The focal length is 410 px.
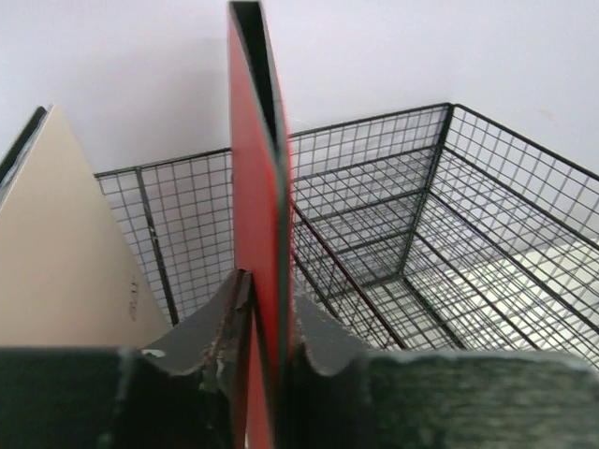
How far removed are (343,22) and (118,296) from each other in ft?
0.88

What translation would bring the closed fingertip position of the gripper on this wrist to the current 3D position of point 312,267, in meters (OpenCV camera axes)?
(0.027, 0.031, 0.342)

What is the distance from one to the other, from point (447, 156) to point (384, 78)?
0.13 m

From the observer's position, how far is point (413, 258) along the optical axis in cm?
55.3

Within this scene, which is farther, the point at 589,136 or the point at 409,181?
the point at 589,136

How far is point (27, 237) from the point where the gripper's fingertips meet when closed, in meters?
0.12

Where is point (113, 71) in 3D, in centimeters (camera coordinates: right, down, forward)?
(-13.5, -11.1, 28.6)

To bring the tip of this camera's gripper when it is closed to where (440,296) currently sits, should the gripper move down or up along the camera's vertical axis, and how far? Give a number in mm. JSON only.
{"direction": "down", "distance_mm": 76}

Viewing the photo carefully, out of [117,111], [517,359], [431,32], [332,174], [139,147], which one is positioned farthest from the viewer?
[332,174]

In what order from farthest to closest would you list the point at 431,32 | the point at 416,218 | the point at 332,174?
the point at 416,218 → the point at 332,174 → the point at 431,32

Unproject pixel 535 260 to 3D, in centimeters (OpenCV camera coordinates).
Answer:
(34.6, 5.3, 61.8)

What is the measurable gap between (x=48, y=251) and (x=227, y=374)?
0.543ft

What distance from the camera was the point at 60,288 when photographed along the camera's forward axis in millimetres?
197

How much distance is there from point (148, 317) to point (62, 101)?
0.18m

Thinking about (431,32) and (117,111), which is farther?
(431,32)

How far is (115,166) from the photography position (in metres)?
0.33

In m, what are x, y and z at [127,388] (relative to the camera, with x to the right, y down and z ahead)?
(-0.014, 0.013, 0.032)

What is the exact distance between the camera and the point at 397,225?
1.654ft

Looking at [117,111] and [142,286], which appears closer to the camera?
[117,111]

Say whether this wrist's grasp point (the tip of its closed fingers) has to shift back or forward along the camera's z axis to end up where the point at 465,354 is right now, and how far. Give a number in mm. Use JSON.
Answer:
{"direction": "back", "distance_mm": 114}

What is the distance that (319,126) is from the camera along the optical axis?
374mm

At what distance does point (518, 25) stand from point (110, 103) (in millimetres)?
359

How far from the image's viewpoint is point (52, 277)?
19.1cm

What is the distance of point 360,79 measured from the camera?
35.9 cm

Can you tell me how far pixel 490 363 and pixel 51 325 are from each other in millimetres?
199

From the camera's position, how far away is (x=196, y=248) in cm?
40.8

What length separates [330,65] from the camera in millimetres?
341
